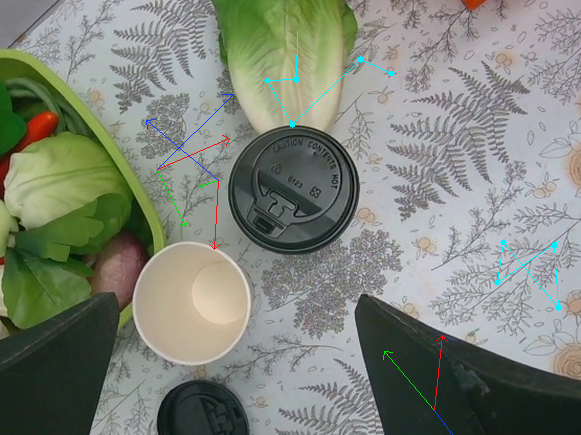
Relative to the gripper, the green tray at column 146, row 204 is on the left.
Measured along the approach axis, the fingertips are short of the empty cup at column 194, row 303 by 13.8cm.
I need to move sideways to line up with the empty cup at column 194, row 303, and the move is 4.5cm to the left.
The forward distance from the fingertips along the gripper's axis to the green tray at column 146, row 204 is 16.2cm.
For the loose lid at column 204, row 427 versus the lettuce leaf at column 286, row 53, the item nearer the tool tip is the lettuce leaf.
